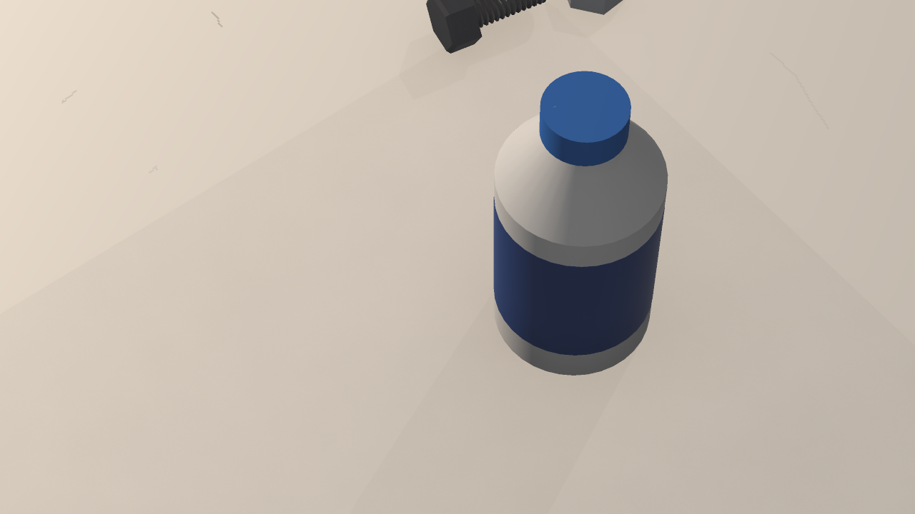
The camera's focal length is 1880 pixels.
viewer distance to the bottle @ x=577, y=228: 63 centimetres
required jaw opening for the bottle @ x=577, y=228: 6 centimetres
